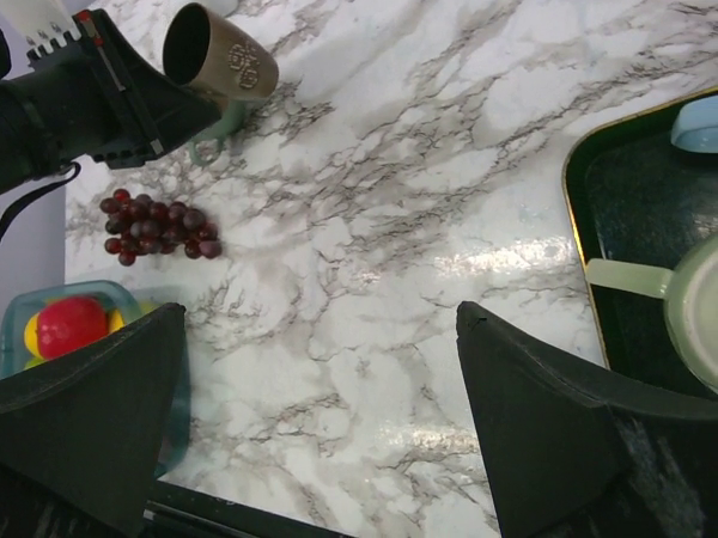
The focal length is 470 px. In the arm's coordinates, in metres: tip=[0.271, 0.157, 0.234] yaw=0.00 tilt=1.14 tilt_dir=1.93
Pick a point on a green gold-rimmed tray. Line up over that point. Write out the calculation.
Green gold-rimmed tray: at (642, 196)
Going straight down, the gripper lands at: (524, 316)
Gap right in the image ≈ 0.076 m
Gap up in the image ≈ 0.071 m
Image right, in the arm's axes = (cos(yaw), sin(yaw)) = (cos(0.00), sin(0.00)) = (1.000, 0.000)
Image up, in the arm's axes = (-sin(yaw), cos(yaw)) = (0.000, 1.000)
Move = gap right × image right + gap up × image up = 0.076 × (1.000, 0.000) + 0.071 × (0.000, 1.000) = (0.076, 0.071) m
Goal = tip + move = (0.271, 0.157) + (0.076, 0.071) = (0.347, 0.228) m
Length of the move = √(0.076² + 0.071²) = 0.104 m
Lined up before the move (within 0.02 m)? 0.104 ≥ 0.02, so no
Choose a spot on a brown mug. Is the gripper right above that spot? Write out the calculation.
Brown mug: at (211, 56)
Going straight down, the gripper lands at: (524, 316)
Gap right in the image ≈ -0.180 m
Gap up in the image ≈ 0.200 m
Image right, in the arm's axes = (cos(yaw), sin(yaw)) = (cos(0.00), sin(0.00)) = (1.000, 0.000)
Image up, in the arm's axes = (-sin(yaw), cos(yaw)) = (0.000, 1.000)
Move = gap right × image right + gap up × image up = -0.180 × (1.000, 0.000) + 0.200 × (0.000, 1.000) = (-0.180, 0.200) m
Goal = tip + move = (0.271, 0.157) + (-0.180, 0.200) = (0.091, 0.357) m
Length of the move = √((-0.180)² + 0.200²) = 0.269 m
Lined up (within 0.02 m)? 0.269 ≥ 0.02, so no
